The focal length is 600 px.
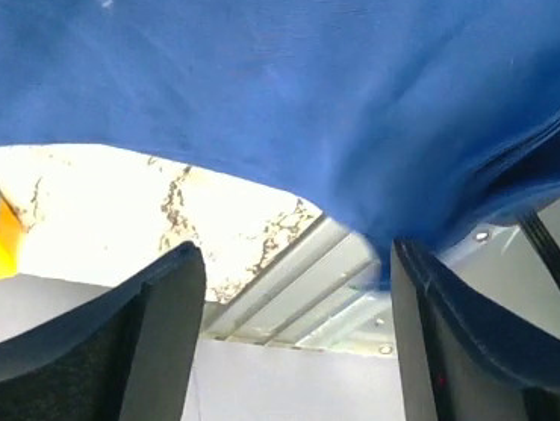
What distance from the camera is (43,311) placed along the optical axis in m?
0.345

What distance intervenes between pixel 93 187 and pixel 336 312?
176 mm

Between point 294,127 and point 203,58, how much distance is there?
4.3cm

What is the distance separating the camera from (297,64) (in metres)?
0.185

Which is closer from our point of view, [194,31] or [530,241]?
[194,31]

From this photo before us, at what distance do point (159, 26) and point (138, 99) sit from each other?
0.031m

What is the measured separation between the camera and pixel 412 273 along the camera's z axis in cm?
11.4

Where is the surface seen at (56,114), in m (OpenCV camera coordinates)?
(-0.071, -0.031, 0.194)

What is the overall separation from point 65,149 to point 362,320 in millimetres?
221

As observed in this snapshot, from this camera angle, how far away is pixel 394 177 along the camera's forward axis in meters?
0.225

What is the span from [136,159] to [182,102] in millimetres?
46

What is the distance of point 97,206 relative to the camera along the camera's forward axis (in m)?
0.260

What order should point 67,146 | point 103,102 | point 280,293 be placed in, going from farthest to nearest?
point 280,293 → point 67,146 → point 103,102

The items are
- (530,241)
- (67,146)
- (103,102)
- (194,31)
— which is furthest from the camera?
(530,241)

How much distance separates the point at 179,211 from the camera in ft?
0.877

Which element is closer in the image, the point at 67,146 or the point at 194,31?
the point at 194,31

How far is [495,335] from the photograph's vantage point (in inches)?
3.31

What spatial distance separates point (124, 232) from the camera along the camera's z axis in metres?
0.280

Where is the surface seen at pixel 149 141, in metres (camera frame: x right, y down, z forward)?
(-0.046, -0.024, 0.211)

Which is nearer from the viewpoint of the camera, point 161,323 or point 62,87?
point 161,323

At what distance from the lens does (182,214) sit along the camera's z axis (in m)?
0.269

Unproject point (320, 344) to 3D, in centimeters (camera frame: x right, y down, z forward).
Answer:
(2.8, 9.1, 41.0)

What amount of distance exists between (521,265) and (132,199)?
21.0cm
